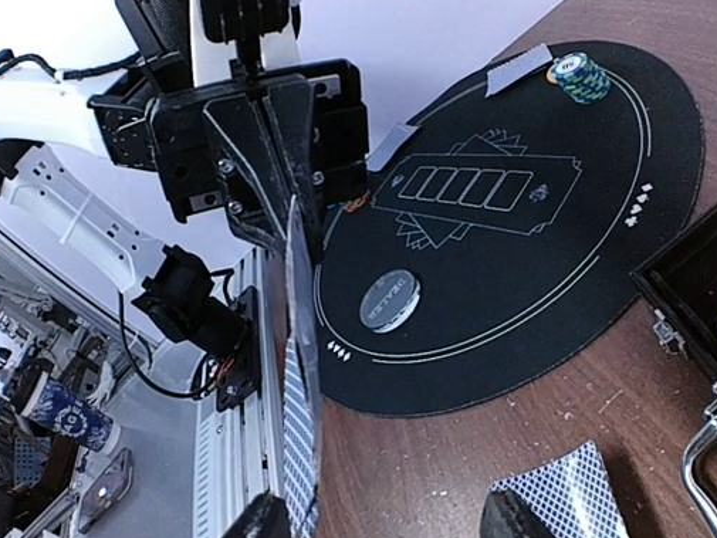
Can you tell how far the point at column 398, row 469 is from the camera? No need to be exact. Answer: About 316mm
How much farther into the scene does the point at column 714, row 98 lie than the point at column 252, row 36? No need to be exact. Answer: About 125mm
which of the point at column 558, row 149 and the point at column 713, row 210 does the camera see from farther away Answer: The point at column 558, row 149
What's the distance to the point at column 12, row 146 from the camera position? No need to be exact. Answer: About 384mm
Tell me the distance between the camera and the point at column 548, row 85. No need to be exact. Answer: About 469mm
